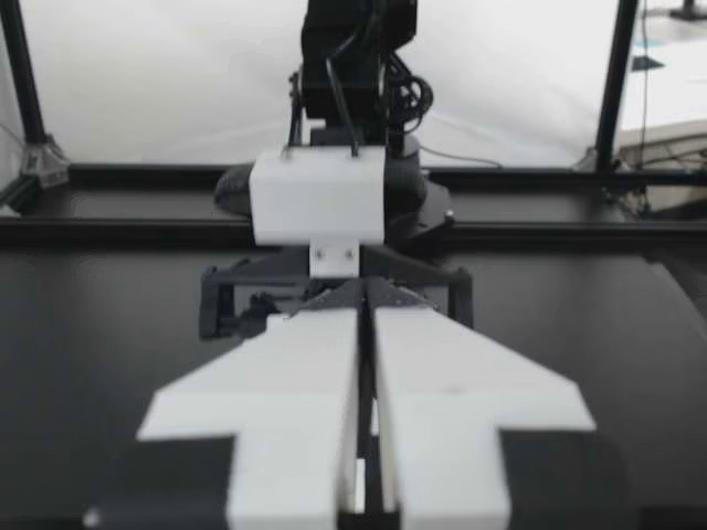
Q1. I'm checking: pixel (615, 130) further than 40cm from the camera? Reply YES or NO.
A1. YES

Q2. I'm checking: pixel (186, 138) further than 200cm from the camera? Reply YES or NO.
A2. NO

Q3. I'm checking: pixel (537, 307) further than 100cm from the camera? Reply YES or NO.
A3. NO

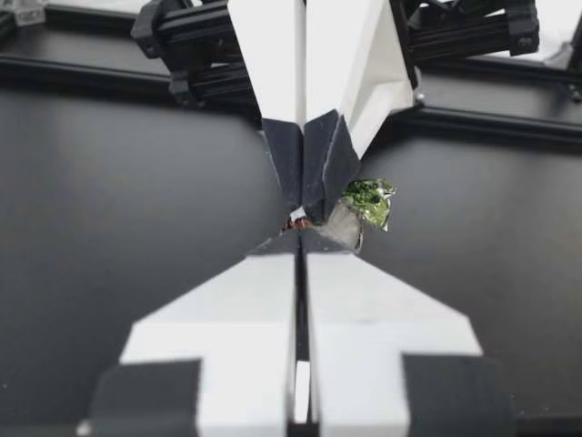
Q4. I'm checking: pixel (473, 92) further than 30cm from the camera? Reply YES or NO.
A4. YES

Q5. I'm checking: pixel (481, 332) further than 70cm from the camera? Reply YES or NO.
A5. NO

Q6. I'm checking: pixel (544, 368) further than 70cm from the camera? Reply YES or NO.
A6. NO

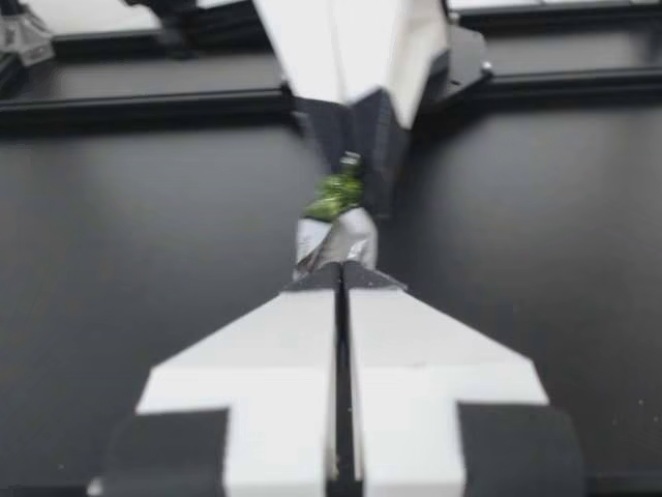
Q7. I'm checking: pixel (181, 170) further than 30cm from the camera? Reply YES or NO.
A7. YES

Q8. I'm checking: pixel (214, 252) further than 30cm from the camera? Reply YES or NO.
A8. YES

Q9. I'm checking: pixel (557, 236) further than 20cm from the camera? Reply YES or NO.
A9. YES

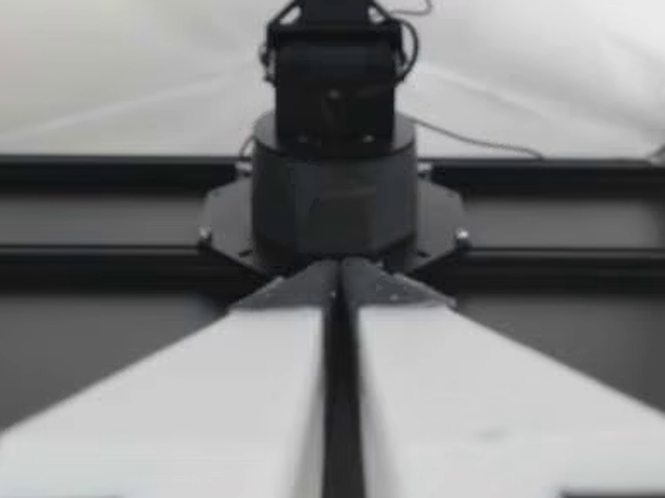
Q10. I'm checking: pixel (184, 129) further than 200cm from the camera? Reply YES or NO.
A10. NO

Q11. I'm checking: pixel (459, 153) further than 40cm from the camera? Reply YES or NO.
A11. YES

Q12. I'm checking: pixel (554, 261) further than 60cm from the camera? Reply YES or NO.
A12. YES

